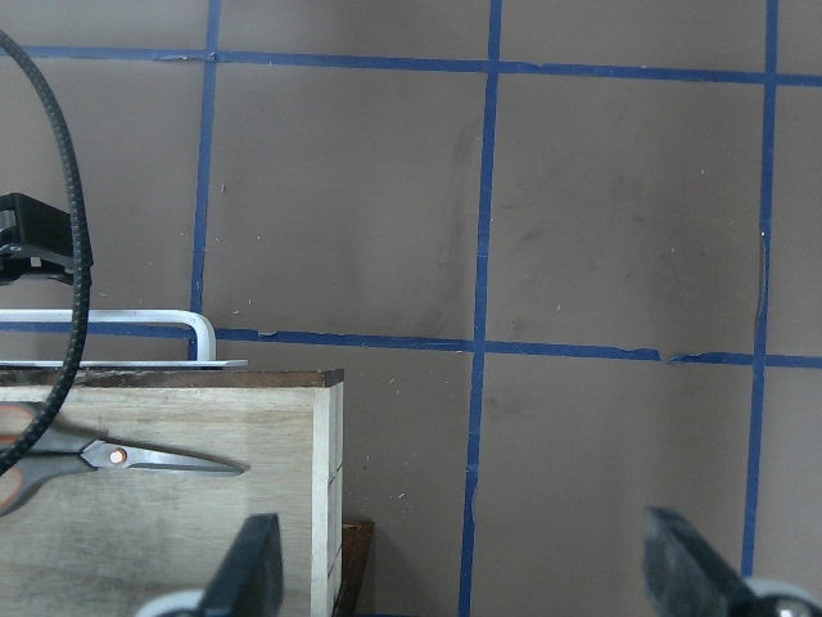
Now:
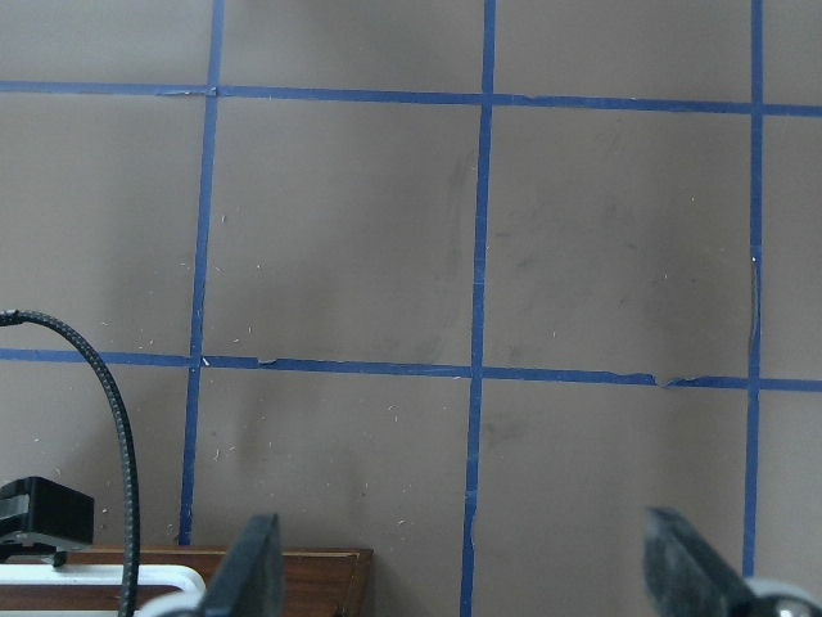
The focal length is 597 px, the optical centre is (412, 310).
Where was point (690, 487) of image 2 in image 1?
[692, 463]
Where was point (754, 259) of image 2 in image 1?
[763, 233]
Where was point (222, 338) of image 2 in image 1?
[222, 310]
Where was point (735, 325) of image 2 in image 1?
[742, 301]
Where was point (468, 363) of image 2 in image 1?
[470, 337]
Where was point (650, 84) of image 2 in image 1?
[661, 52]
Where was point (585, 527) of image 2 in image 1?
[586, 502]
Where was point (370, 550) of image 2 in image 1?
[371, 523]
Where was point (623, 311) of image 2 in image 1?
[629, 286]
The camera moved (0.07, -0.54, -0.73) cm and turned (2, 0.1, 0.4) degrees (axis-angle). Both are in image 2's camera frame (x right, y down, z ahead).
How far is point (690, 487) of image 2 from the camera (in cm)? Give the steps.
Match in image 1: (692, 463)
Lens distortion: small
With the camera's turn undone = (692, 463) rotated by (-2, -0.1, -0.4) degrees = (695, 483)
Shift in x = 695 - 690 = 5 px, too small to triangulate
Depth by eye ~ 50.8 cm
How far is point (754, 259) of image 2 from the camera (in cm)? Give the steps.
Match in image 1: (763, 233)
Lens distortion: small
With the camera's turn undone = (763, 233) rotated by (-2, -0.1, -0.4) degrees = (760, 252)
Shift in y = 252 - 259 = -7 px, too small to triangulate
Depth by eye ~ 51.5 cm
